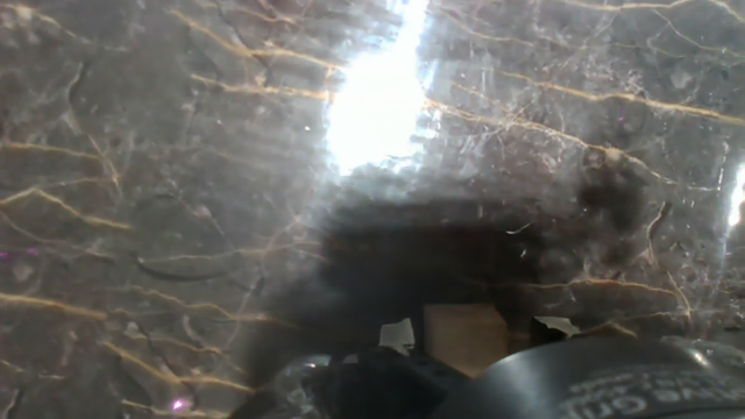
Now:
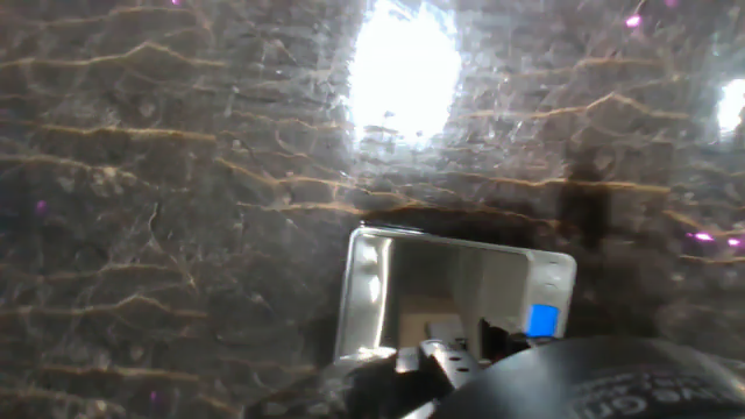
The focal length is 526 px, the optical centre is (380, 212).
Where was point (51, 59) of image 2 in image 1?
out of view
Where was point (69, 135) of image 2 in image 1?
out of view
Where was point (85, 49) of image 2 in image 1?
out of view
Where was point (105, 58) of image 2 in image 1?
out of view
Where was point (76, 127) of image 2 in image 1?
out of view
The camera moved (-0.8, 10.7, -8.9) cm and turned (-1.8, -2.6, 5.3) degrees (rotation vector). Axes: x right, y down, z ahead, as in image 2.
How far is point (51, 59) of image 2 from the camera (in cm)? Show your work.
In image 1: out of view, so can't triangulate
Depth ≈ 32.5 cm
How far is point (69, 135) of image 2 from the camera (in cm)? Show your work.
In image 1: out of view, so can't triangulate
Depth ≈ 32.9 cm
